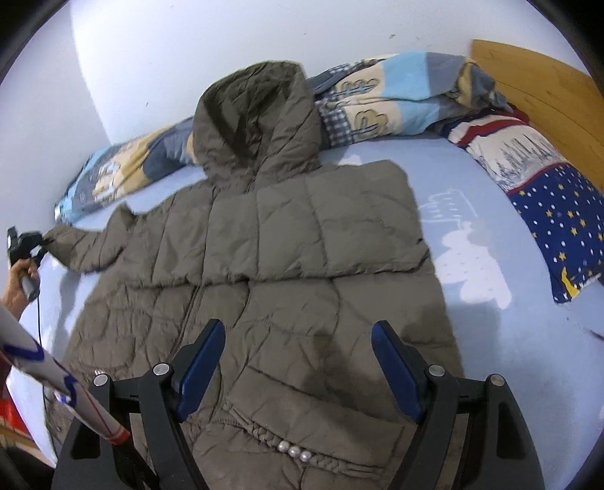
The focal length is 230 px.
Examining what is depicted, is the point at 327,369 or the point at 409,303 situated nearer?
the point at 327,369

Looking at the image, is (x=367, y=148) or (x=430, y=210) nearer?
(x=430, y=210)

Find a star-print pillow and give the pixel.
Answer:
[547, 203]

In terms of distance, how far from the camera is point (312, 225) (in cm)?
25.9

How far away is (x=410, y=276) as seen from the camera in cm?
21.0

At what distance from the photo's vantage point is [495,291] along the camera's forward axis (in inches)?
7.91

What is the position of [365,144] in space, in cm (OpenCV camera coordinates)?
(16.3, -27.4, 49.2)

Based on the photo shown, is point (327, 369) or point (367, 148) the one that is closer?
point (327, 369)

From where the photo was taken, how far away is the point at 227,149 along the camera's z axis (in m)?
0.402

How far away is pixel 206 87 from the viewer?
0.751m

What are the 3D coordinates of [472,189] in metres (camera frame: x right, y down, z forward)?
(0.327, -0.130, 0.330)

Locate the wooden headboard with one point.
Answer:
[536,86]

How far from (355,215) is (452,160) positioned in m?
0.376

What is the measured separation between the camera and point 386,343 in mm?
95

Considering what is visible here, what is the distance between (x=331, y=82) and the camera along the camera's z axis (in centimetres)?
50.2

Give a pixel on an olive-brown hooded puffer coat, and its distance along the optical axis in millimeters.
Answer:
(287,263), 236 millimeters

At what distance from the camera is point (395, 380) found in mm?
80

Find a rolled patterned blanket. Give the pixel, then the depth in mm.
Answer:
[378,101], 431 mm

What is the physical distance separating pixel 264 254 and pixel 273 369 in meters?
0.121

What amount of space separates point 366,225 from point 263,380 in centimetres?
18.3

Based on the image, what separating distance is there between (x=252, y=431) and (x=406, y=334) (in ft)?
0.478
